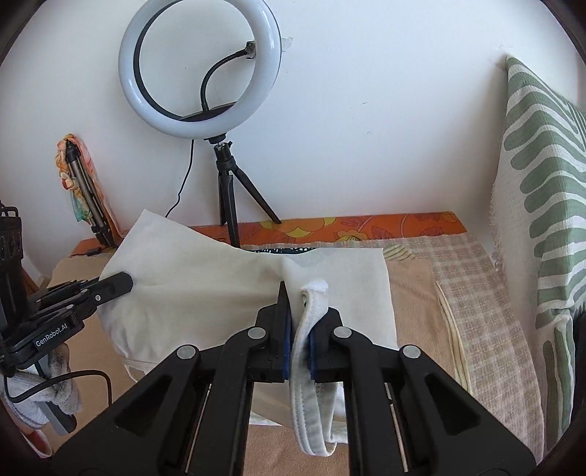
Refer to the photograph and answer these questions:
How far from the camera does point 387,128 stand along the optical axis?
1.133ft

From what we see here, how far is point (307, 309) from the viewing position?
9.1 cm

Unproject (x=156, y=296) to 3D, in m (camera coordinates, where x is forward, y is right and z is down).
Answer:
(0.165, -0.118, 0.057)

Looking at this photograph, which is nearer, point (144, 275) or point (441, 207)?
point (144, 275)

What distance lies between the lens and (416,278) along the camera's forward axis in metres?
0.317

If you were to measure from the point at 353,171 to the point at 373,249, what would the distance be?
0.167 m

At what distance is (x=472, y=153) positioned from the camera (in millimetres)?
350

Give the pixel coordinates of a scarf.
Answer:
(79, 206)

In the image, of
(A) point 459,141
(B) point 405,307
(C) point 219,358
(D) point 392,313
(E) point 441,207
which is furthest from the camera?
(E) point 441,207

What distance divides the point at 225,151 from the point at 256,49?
0.565 ft

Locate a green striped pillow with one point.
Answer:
(542, 205)

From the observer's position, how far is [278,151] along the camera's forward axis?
0.387 m

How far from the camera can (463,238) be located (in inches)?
14.78

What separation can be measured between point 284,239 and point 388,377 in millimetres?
384

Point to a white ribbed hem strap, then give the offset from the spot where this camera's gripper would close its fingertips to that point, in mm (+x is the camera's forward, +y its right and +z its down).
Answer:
(301, 372), offset (-50, 3, 21)

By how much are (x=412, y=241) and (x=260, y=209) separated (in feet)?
1.031

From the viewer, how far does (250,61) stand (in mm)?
270

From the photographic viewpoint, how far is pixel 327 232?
1.460 ft

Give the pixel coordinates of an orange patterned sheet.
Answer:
(366, 225)

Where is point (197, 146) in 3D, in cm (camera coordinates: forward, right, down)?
(37.3, -17.8, -15.8)

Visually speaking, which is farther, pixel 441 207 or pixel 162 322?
pixel 441 207
